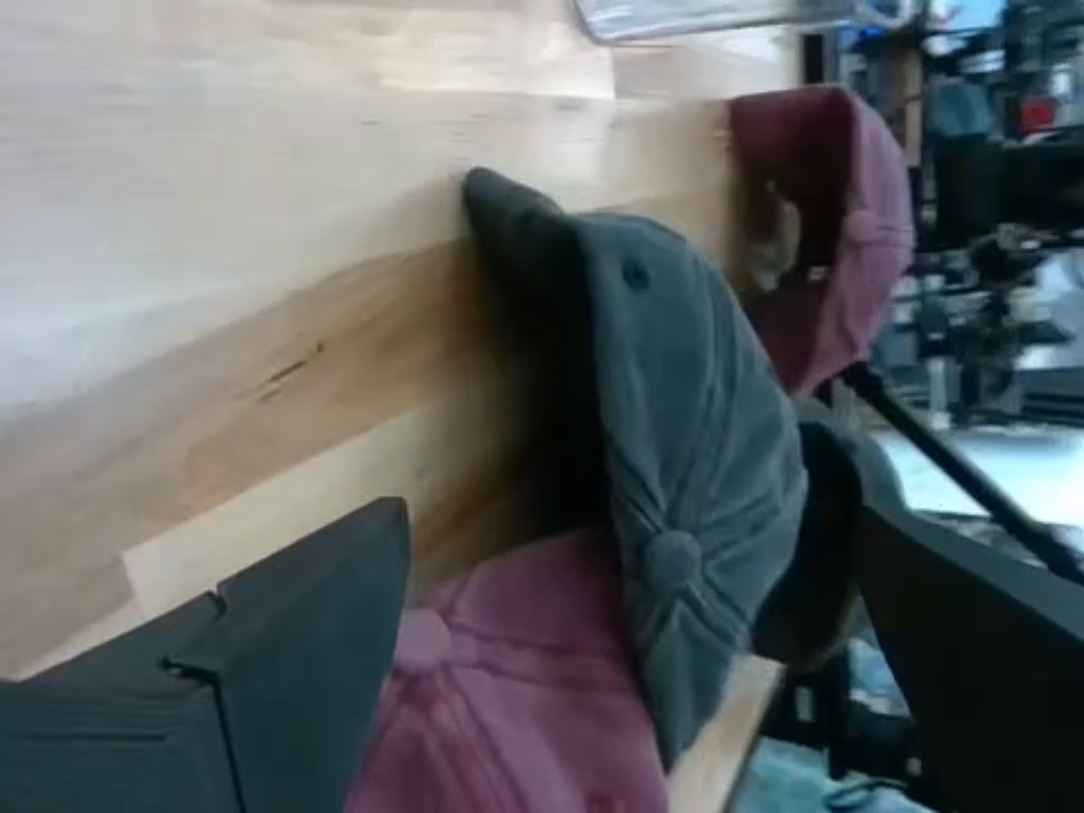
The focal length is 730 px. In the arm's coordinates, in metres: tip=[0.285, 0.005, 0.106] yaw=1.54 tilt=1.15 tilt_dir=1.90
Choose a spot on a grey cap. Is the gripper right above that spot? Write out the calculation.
Grey cap: pixel (692, 477)
Spot straight below the gripper: (194, 498)
Error right in the picture ~ 0.082 m
Error up in the picture ~ 0.001 m
Picture right, in the arm's axes = (cos(yaw), sin(yaw)) = (cos(1.54), sin(1.54)) = (0.031, 1.000)
Picture up, in the arm's axes = (-sin(yaw), cos(yaw)) = (-1.000, 0.031)
Move = error right * picture right + error up * picture up = 0.082 * (0.031, 1.000) + 0.001 * (-1.000, 0.031) = (0.002, 0.082) m
New position = tip + move = (0.285, 0.005) + (0.002, 0.082) = (0.287, 0.087) m
Distance to move = sqrt(0.002**2 + 0.082**2) = 0.082 m
Lined up (within 0.02 m)? 0.082 >= 0.02, so no
